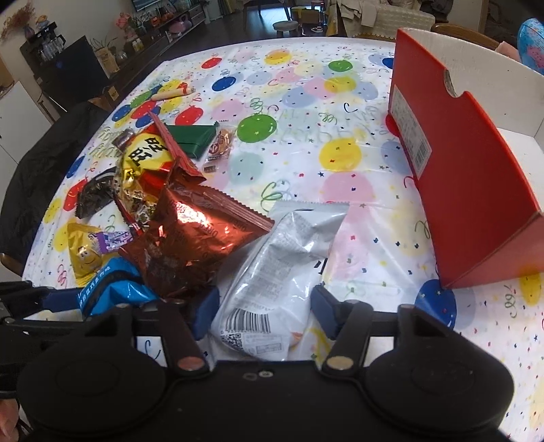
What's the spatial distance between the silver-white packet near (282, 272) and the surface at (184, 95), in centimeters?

~33.5 centimeters

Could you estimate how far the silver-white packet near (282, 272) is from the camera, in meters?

~0.143 meters

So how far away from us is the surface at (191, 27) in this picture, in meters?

~2.684 meters

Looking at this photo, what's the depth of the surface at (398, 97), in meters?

~0.201 meters

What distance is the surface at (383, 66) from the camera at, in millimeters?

~304 millimeters

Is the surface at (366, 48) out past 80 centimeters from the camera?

no

